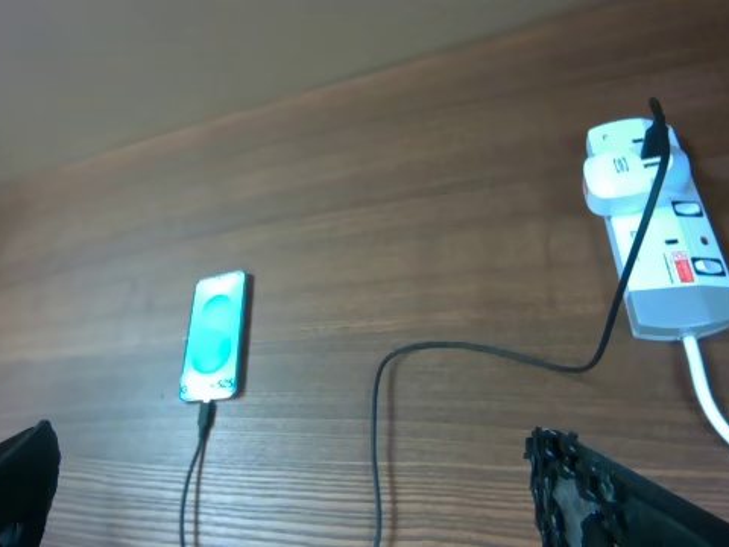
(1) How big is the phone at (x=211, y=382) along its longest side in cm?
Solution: 14.5
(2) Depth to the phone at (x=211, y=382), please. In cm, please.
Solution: 49.7
